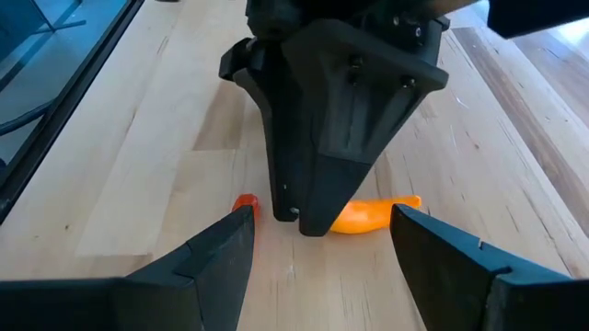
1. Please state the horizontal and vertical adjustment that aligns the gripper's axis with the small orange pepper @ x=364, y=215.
0.9 in to the right, 0.8 in down.
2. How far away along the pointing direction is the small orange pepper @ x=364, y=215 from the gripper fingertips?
1.5 in.
